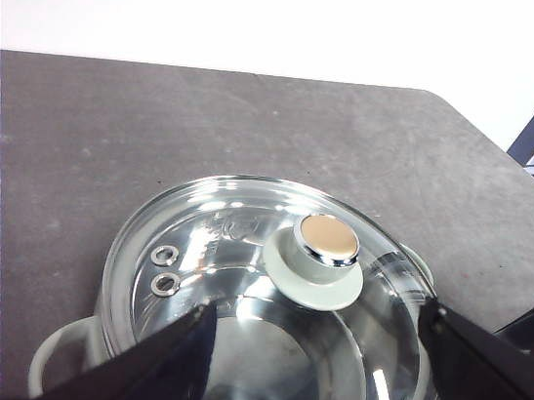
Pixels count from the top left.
Check whether the lid at x=265, y=312 sits less than 20 inches away from the jaw tips.
yep

If the gripper moves 3 inches in the direction it points, is it still short of the knob at x=322, y=247, or not?
yep

